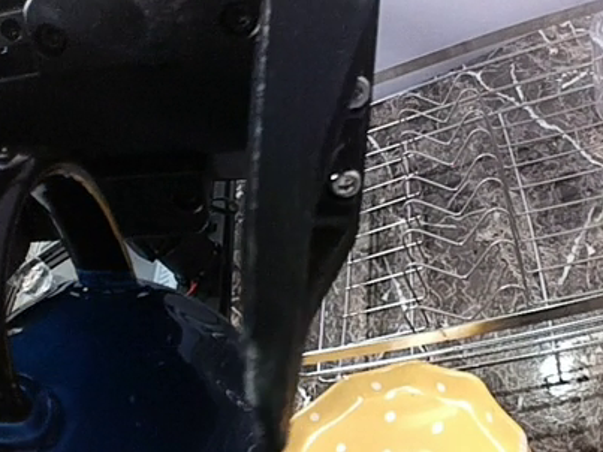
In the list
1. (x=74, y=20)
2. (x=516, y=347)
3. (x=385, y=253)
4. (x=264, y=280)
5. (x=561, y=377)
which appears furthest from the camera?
(x=385, y=253)

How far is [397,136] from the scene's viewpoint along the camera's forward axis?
1.982ft

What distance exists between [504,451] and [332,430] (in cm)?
12.9

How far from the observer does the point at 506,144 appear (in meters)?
0.504

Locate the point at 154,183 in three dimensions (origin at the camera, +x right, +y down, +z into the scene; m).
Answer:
(-0.037, -0.011, 0.125)

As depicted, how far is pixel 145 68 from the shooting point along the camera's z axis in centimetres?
10.5

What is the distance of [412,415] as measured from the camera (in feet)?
1.012

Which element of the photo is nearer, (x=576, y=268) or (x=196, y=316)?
(x=196, y=316)

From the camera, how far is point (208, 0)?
9.7 centimetres

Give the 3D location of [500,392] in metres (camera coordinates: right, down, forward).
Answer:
(0.148, 0.121, 0.346)

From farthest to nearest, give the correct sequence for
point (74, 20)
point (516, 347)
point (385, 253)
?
1. point (385, 253)
2. point (516, 347)
3. point (74, 20)

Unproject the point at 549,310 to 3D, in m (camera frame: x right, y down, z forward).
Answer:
(0.135, 0.044, 0.254)

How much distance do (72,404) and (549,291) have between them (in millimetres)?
392

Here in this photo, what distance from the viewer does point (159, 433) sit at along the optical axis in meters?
0.063

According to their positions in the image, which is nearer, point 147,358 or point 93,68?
point 147,358

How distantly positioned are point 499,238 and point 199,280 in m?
0.337

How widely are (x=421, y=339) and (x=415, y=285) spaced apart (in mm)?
161

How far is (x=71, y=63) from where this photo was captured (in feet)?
0.335

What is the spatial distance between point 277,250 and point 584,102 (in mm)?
540

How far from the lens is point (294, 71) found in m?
0.073

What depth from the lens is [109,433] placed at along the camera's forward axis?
0.059 meters

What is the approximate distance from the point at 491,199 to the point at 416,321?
0.465ft

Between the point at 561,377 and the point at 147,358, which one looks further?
the point at 561,377
